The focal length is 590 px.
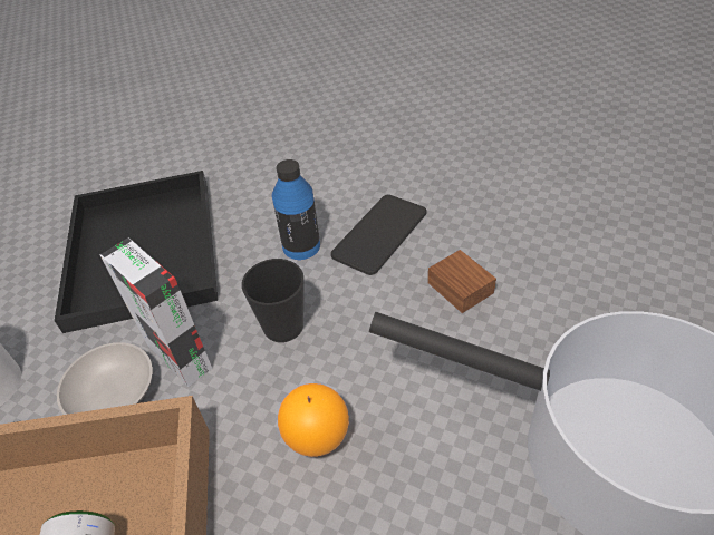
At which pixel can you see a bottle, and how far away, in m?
(295,212), 0.774 m

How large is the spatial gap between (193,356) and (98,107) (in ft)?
2.42

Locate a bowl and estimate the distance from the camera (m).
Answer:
[105, 379], 0.709 m

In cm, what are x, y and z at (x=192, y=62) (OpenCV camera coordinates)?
(-36.3, -45.1, 128.1)

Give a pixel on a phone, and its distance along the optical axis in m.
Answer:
[378, 234], 0.854 m

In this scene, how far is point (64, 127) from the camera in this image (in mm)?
1130

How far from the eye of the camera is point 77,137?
1101mm

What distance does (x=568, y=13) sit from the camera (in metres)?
1.32

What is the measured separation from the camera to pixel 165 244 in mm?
874

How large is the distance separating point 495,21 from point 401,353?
3.011ft

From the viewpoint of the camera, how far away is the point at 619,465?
0.61m

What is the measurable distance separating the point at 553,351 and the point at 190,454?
36.3 cm

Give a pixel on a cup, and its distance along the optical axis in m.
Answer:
[272,289], 0.745 m

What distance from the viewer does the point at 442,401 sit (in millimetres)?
670

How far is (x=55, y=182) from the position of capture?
3.301 ft

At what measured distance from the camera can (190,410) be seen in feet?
1.94

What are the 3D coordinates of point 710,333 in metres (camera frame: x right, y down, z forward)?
(0.335, 0.063, 0.577)

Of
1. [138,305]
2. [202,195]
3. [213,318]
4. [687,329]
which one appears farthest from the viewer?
[202,195]

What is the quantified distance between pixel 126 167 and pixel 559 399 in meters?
0.80

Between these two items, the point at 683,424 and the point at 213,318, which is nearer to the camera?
the point at 683,424

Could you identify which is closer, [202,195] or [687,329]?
[687,329]
